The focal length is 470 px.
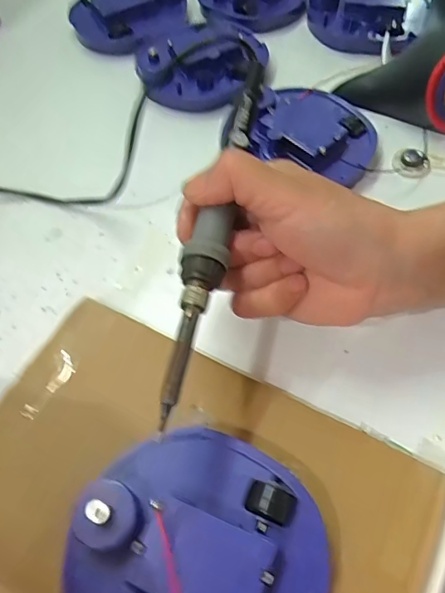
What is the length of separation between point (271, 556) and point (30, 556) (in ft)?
0.369

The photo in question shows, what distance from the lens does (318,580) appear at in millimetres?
196

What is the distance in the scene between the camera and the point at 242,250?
226 mm

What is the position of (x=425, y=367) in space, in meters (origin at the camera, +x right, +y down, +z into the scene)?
(0.114, 0.040, 0.263)

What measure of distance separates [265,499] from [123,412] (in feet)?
0.283

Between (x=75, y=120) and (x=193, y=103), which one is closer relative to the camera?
(x=193, y=103)

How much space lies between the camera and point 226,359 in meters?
0.269

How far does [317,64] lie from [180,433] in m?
0.345

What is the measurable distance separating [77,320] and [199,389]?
3.42 inches

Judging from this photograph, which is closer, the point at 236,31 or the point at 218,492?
the point at 218,492

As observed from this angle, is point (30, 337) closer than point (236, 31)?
Yes

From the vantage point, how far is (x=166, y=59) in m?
0.383

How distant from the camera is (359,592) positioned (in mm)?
204

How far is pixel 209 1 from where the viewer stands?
445 millimetres

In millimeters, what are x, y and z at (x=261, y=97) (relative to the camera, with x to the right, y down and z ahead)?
(30, -149, 351)

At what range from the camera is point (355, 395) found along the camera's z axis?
0.847ft

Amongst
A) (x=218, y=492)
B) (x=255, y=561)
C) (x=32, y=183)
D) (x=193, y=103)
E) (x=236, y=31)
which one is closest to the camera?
(x=255, y=561)

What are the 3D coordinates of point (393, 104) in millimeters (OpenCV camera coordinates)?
(132, -148, 361)

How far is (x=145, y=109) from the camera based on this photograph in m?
0.392

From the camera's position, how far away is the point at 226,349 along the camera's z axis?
0.888ft

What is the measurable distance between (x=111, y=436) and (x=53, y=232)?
155mm

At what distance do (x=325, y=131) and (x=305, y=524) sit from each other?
0.251 metres

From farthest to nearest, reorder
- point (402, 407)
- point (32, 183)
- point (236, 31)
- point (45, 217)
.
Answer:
1. point (32, 183)
2. point (236, 31)
3. point (45, 217)
4. point (402, 407)
